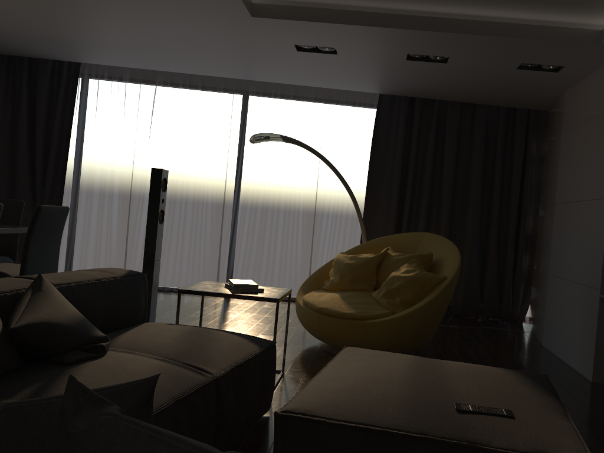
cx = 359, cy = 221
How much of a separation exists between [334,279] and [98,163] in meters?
3.49

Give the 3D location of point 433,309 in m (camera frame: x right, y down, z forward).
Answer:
(0.53, 0.63, 3.70)

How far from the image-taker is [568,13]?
12.3ft

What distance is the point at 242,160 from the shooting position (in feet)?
20.3

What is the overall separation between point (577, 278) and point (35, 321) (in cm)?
393

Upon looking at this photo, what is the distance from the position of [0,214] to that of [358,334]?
2.43m

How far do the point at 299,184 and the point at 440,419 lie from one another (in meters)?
4.72

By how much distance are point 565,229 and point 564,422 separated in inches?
123

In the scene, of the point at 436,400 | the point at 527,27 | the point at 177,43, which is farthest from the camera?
the point at 177,43

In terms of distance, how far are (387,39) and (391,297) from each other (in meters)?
2.02

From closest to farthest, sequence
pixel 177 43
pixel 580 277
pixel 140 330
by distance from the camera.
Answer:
pixel 140 330, pixel 580 277, pixel 177 43

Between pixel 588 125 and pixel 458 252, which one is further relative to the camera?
pixel 588 125

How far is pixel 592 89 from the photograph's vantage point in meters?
4.42

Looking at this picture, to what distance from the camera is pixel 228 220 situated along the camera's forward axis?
627 centimetres

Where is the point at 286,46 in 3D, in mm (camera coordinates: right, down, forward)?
(-624, -1513, 4501)

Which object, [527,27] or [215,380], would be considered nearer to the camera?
[215,380]

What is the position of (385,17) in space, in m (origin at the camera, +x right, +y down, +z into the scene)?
(0.20, -1.51, 3.85)

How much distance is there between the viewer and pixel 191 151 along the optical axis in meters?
6.16

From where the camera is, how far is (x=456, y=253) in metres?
4.15

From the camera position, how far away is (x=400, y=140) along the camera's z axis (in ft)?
19.5

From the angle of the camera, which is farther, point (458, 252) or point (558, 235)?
point (558, 235)

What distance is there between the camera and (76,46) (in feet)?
16.6

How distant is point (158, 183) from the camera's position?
3.25 m
